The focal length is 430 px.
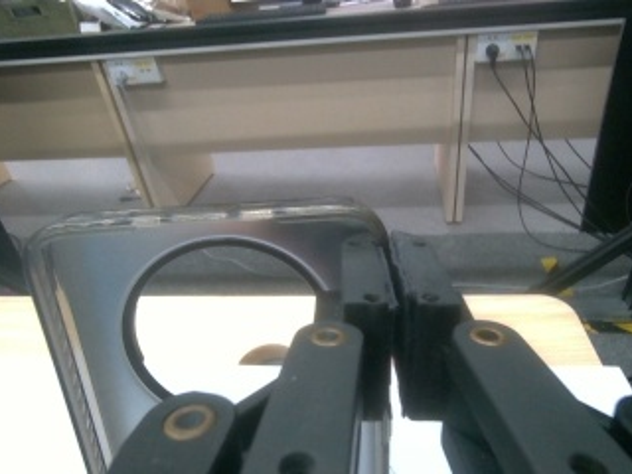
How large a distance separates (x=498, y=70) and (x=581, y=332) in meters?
1.210

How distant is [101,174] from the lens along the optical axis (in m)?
2.374

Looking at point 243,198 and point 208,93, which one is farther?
point 243,198

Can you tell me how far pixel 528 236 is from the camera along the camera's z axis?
152.3cm

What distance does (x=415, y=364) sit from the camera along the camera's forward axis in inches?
2.98

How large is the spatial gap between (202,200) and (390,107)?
993 mm

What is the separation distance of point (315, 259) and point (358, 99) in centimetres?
143.8

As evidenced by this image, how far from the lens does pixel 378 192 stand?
1934mm

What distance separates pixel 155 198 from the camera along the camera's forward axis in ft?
5.696

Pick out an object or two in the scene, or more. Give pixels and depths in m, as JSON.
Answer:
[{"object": "case", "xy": [89, 295], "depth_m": 0.120}]

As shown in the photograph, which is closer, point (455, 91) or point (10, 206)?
point (455, 91)

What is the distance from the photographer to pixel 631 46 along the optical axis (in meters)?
0.950

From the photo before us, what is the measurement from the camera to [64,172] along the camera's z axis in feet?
8.113

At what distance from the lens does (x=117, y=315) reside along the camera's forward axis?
124mm

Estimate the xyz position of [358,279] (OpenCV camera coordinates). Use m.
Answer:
(0.009, 0.009, 0.086)

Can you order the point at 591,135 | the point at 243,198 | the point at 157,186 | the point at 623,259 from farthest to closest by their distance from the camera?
the point at 243,198 > the point at 157,186 > the point at 591,135 > the point at 623,259

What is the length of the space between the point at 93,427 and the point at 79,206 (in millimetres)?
2221

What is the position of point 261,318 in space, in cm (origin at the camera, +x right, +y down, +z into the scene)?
(-4.6, 7.1, 37.3)
